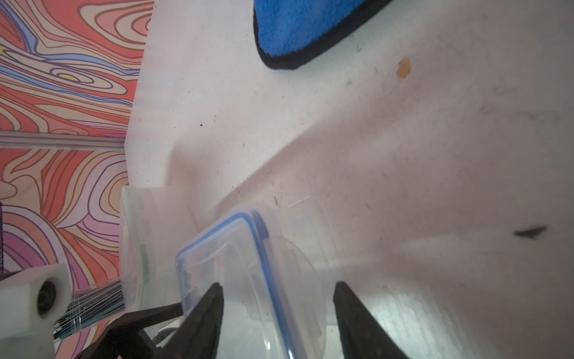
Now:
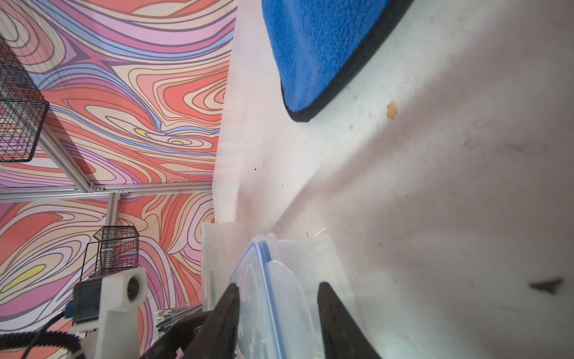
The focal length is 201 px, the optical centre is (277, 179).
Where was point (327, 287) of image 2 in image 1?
on the gripper
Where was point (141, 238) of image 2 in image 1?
[6, 208]
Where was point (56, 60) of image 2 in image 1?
out of view
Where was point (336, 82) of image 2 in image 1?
[345, 24]
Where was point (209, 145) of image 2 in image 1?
[121, 90]
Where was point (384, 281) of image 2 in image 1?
[369, 240]
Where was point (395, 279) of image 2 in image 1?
[382, 237]
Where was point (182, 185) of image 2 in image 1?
[76, 138]
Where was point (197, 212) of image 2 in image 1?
[102, 175]
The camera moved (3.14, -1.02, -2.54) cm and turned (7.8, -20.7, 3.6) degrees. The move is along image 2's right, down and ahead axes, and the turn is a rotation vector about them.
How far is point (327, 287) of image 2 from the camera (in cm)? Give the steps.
Match in image 1: it moves with the camera, so can't triangulate
Depth ≈ 8.8 cm
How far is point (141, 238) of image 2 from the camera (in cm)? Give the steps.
Match in image 1: (6, 208)
Lens distortion: small
Without the rotation = (6, 208) rotated by (-7.8, 20.7, -3.6) degrees = (146, 234)
Shift in x = 146 − 141 = 5 px, too small to triangulate
Depth ≈ 76.6 cm
